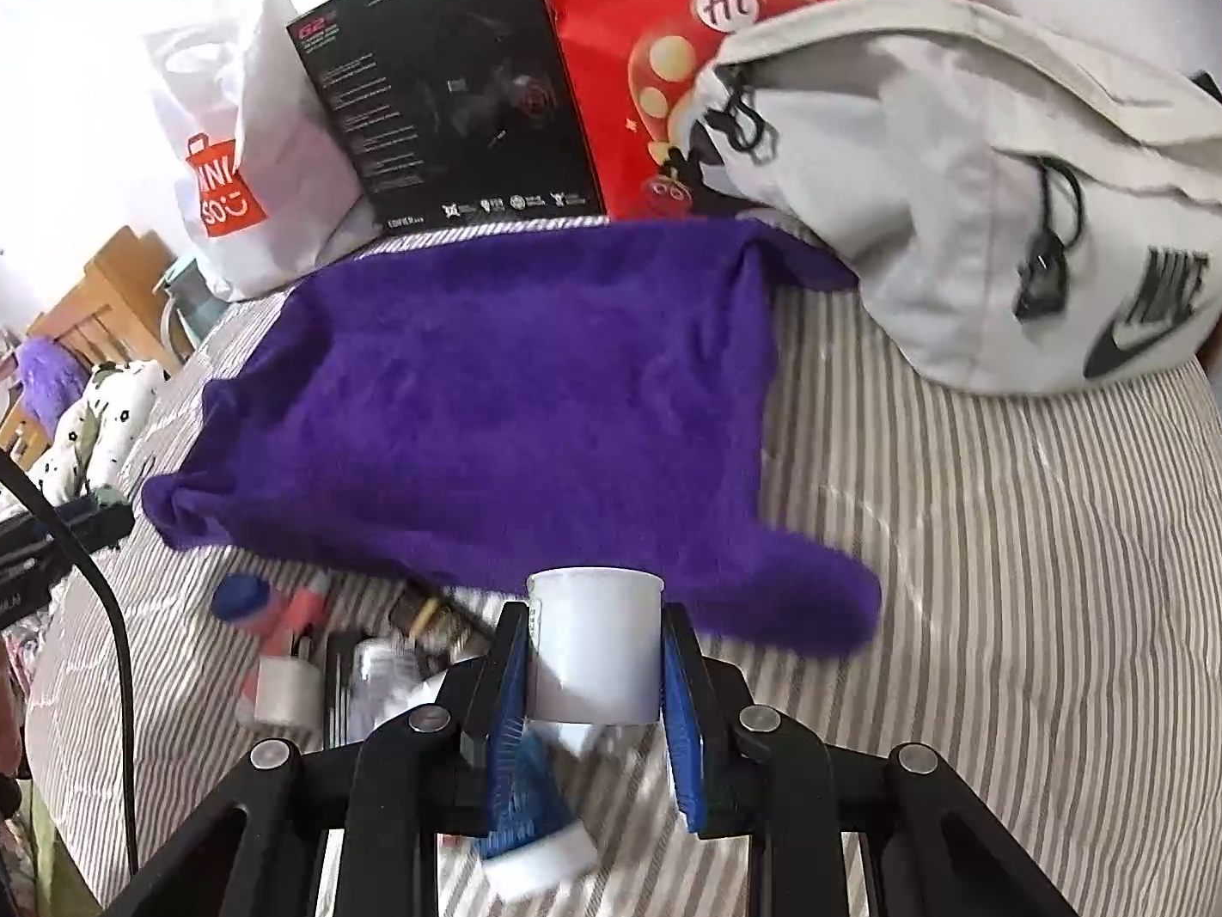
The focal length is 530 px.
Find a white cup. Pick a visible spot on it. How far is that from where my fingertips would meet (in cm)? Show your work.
Where the fingertips would meet: at (598, 629), depth ≈ 12.9 cm
White cup: at (595, 618), depth ≈ 10.0 cm
Forward = object depth − fingertip depth = 10.0 − 12.9 = -2.9 cm
Right of the fingertips ≈ -0.1 cm
Down from the fingertips ≈ -1.0 cm
Distance = √(forward² + right² + down²) = √((-2.9)² + (-0.1)² + (-1.0)²) = 3.1 cm
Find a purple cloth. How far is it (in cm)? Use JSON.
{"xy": [485, 412], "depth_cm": 26.3}
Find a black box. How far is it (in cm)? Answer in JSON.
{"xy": [433, 67], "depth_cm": 27.1}
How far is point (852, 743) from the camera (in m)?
0.150
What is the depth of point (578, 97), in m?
0.270
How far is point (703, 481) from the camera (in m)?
0.209
